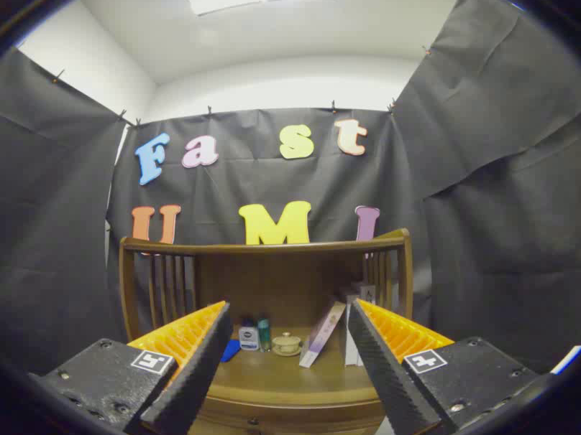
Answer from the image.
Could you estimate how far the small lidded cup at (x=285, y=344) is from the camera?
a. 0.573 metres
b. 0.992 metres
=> a. 0.573 metres
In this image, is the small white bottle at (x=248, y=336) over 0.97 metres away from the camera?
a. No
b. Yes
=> a. No
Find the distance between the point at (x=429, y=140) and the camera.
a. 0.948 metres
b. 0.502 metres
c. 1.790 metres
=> a. 0.948 metres
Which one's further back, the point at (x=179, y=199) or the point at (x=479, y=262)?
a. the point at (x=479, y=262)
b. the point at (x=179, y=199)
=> b. the point at (x=179, y=199)
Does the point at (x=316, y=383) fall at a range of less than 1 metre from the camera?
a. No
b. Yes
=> b. Yes
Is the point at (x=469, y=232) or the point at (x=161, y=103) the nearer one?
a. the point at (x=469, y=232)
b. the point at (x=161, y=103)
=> a. the point at (x=469, y=232)
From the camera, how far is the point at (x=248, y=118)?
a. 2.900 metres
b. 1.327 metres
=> b. 1.327 metres
